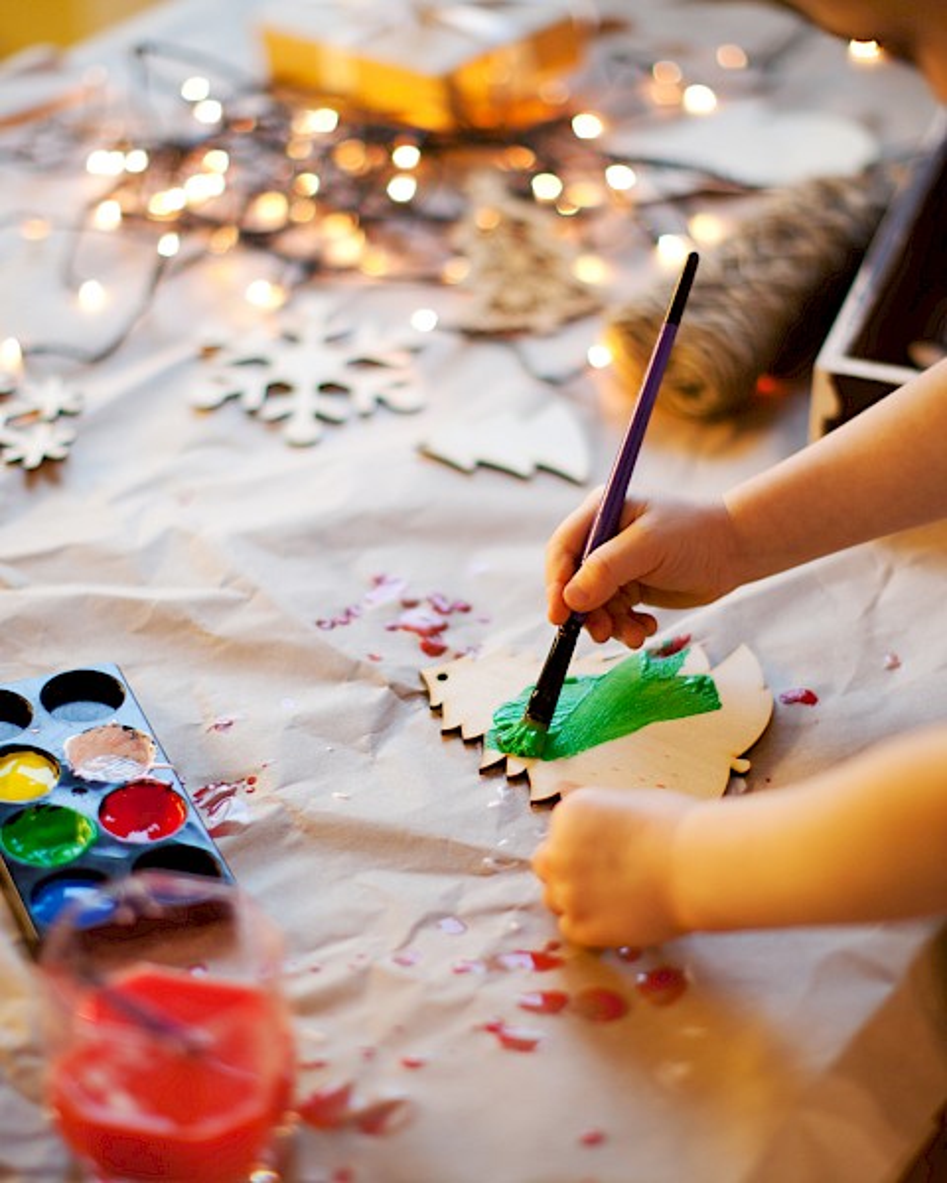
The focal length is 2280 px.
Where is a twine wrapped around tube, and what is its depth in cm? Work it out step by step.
Location: (756, 296)
Edges: (630, 391), (892, 176)
Span in the image = √((892 - 630)² + (391 - 176)²) = 339 px
Real span ≈ 12.6 cm
Distance = focal length × real span / span in the image = 2280 × 12.6 / 339 = 84.7 cm
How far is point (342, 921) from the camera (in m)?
0.625
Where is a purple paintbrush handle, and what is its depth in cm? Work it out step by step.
Location: (630, 446)
Edges: (584, 560), (671, 326)
Span in the image = √((671 - 584)² + (560 - 326)²) = 250 px
Real span ≈ 7.6 cm
Distance = focal length × real span / span in the image = 2280 × 7.6 / 250 = 69.3 cm
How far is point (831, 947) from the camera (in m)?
0.611
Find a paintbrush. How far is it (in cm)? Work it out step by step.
Location: (600, 529)
Edges: (521, 754), (695, 253)
Span in the image = √((695 - 521)² + (754 - 253)²) = 530 px
Real span ≈ 15.9 cm
Distance = focal length × real span / span in the image = 2280 × 15.9 / 530 = 68.4 cm
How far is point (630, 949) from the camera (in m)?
0.616
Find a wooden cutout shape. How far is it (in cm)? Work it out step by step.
Location: (630, 756)
Edges: (433, 704), (756, 736)
Span in the image = √((756 - 433)² + (736 - 704)²) = 325 px
Real span ≈ 9.7 cm
Distance = focal length × real span / span in the image = 2280 × 9.7 / 325 = 68.0 cm
